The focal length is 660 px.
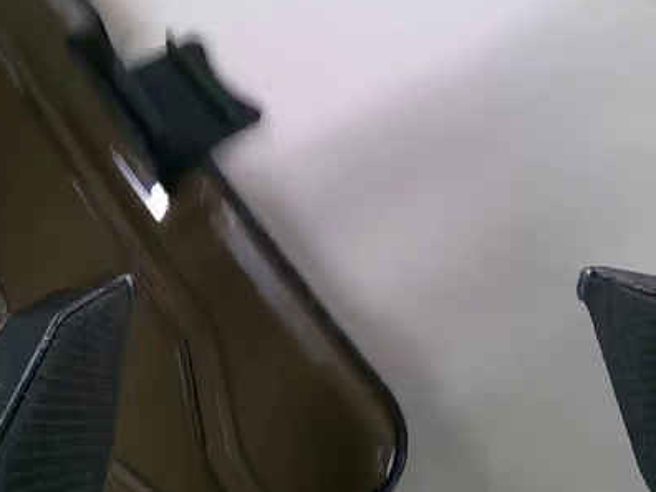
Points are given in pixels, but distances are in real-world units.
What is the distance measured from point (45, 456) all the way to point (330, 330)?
7.0 centimetres

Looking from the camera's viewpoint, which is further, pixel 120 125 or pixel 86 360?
pixel 120 125

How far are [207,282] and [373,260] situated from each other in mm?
35

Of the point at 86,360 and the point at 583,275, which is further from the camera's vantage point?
the point at 583,275

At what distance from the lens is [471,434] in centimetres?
11.6

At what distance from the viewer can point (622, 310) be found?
93mm

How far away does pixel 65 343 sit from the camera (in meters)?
0.07

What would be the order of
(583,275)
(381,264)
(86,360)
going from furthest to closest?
1. (381,264)
2. (583,275)
3. (86,360)

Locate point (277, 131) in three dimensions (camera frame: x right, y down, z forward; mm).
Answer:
(-12, -27, 155)

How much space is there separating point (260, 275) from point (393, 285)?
0.03 m

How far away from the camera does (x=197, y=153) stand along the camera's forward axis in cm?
14.8

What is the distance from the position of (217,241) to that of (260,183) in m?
0.02

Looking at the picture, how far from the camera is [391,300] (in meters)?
0.13

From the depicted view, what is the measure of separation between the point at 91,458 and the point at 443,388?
66 mm

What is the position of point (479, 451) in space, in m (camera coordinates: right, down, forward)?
(0.026, 0.035, 0.114)

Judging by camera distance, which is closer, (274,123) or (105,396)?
(105,396)

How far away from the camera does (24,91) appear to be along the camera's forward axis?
6.20 inches

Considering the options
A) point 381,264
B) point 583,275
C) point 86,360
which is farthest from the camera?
point 381,264

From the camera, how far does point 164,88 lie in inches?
6.12

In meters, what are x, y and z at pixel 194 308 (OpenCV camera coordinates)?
(-0.027, 0.013, 0.131)

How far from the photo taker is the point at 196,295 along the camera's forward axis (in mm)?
132

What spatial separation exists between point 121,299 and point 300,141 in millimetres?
73

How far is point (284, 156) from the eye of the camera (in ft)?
0.50
